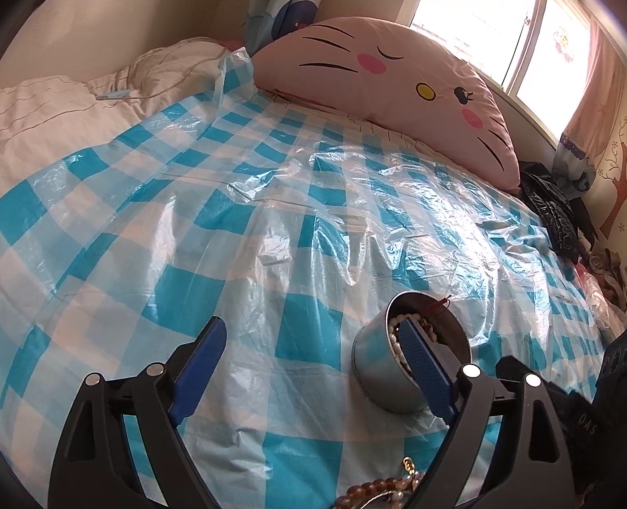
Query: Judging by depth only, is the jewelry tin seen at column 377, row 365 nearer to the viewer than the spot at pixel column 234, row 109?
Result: Yes.
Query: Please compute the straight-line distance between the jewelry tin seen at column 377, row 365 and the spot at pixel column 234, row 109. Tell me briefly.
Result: Looks like 586 mm.
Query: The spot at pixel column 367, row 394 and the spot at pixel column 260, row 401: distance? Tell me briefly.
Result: Looks like 83 mm.
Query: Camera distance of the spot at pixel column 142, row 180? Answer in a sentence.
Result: I'd say 228 mm.
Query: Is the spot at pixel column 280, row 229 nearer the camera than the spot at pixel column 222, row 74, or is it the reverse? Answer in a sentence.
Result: The spot at pixel column 280, row 229 is closest.
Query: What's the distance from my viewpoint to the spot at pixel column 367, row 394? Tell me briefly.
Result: About 166 mm from the camera.
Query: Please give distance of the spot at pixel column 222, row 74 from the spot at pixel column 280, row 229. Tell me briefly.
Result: About 435 mm.
